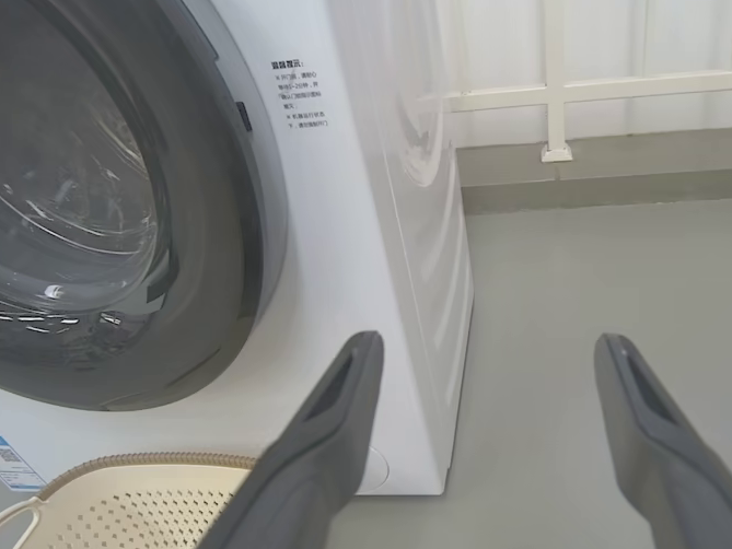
> From where this photo was taken, how far away is the surface at (506, 37), in centimeters?
107.8
> Estimate the distance that separates the surface at (508, 137) and the surface at (649, 292). I need it in centimeters.
56.9
> Is the surface at (649, 292) less than 30 cm out from the lens? True or false?
false
